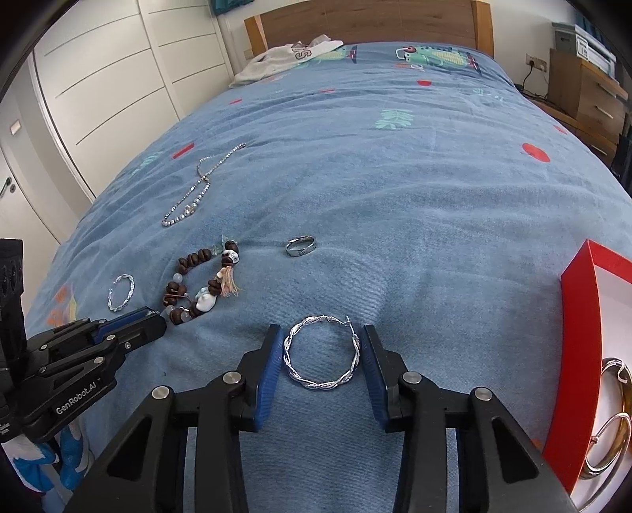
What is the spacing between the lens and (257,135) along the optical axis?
297 millimetres

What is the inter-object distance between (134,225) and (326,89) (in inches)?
18.16

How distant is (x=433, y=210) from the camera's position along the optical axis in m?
0.152

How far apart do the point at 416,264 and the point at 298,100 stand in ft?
1.373

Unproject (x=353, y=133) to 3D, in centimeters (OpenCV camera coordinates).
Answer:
(3.6, -15.5, 24.7)

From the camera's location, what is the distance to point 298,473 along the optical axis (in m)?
0.076

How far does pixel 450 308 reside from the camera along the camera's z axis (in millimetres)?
109

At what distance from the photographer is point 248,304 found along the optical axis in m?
0.133

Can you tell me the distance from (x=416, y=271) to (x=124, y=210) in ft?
1.238

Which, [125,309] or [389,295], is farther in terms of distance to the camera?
[125,309]

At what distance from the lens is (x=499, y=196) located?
0.151 meters

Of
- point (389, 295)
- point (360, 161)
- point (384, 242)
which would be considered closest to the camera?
point (389, 295)

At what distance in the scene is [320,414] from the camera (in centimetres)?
9.2

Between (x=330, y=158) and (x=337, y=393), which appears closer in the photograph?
(x=337, y=393)

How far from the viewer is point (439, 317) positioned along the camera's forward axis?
0.108m

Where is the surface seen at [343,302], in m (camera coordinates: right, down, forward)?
(0.011, 0.017, 0.123)

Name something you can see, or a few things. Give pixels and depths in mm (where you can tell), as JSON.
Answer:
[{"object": "twisted silver hoop earring", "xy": [322, 353]}, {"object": "blue bedspread", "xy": [415, 205], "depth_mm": 156}]

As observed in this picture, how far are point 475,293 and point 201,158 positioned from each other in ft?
1.161
